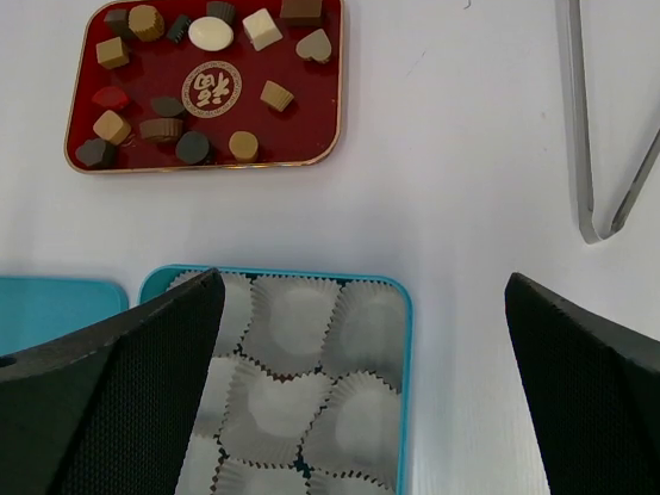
If you push the teal lid sideways from its left side, as seen from the camera, does it move away from the gripper or toward the gripper?
toward the gripper
If I flick the teal lid sideways toward whichever left-or-right border of the image is farthest, does it go left or right?
right
